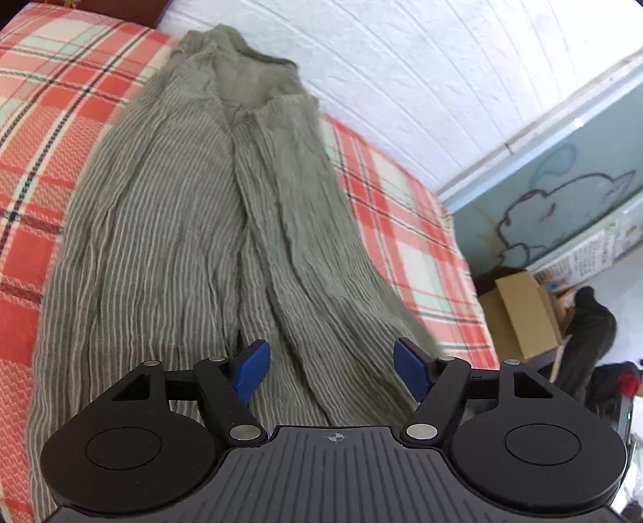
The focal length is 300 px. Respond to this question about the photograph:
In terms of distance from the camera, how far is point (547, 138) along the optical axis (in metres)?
0.601

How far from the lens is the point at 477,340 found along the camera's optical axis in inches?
19.01

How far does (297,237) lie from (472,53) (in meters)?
0.547

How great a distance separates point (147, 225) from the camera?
157 mm

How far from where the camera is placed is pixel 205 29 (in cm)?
33.2

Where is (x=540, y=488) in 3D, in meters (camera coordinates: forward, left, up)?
(0.036, -0.040, -0.042)

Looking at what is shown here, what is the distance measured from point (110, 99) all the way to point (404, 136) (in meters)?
0.590

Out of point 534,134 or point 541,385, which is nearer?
point 541,385

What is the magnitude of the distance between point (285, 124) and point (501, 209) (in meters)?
0.854

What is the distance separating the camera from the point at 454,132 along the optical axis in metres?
0.624

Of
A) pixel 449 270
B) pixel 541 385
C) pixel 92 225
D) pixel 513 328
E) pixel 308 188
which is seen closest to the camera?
pixel 541 385

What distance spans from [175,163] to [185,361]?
0.471 ft

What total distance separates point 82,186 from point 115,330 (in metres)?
0.102

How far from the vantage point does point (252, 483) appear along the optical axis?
0.046 metres

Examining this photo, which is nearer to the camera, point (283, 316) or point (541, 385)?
point (541, 385)

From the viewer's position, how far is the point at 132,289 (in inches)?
5.40

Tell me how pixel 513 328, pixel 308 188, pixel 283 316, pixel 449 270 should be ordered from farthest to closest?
pixel 513 328, pixel 449 270, pixel 308 188, pixel 283 316

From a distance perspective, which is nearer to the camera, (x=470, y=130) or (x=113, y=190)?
(x=113, y=190)

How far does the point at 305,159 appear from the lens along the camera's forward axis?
0.318 meters

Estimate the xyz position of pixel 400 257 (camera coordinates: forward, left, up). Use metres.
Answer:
(0.433, -0.099, 0.022)

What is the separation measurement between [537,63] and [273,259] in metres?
0.728

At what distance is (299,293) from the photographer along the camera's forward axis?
0.738ft

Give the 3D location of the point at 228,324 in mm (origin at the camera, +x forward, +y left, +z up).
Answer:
(172, 63, -31)
